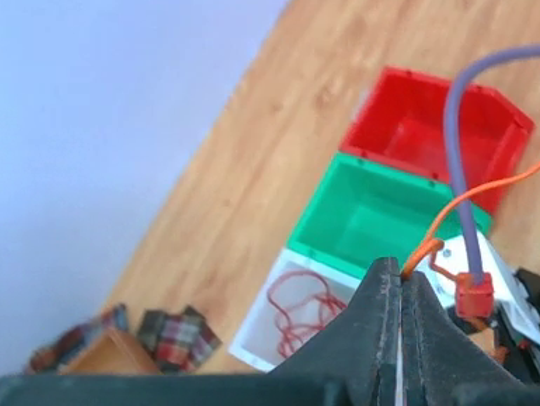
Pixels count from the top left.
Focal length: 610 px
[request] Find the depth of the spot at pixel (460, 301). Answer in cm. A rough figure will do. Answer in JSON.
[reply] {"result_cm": 31}
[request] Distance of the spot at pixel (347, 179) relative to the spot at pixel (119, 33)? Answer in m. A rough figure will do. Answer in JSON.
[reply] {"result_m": 0.32}
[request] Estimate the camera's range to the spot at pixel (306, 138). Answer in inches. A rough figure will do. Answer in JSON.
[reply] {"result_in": 32}
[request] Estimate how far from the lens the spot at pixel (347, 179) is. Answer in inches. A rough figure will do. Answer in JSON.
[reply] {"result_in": 27}
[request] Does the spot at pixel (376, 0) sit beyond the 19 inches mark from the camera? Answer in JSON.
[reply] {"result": true}
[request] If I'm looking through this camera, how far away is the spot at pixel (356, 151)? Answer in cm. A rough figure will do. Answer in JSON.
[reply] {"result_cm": 66}
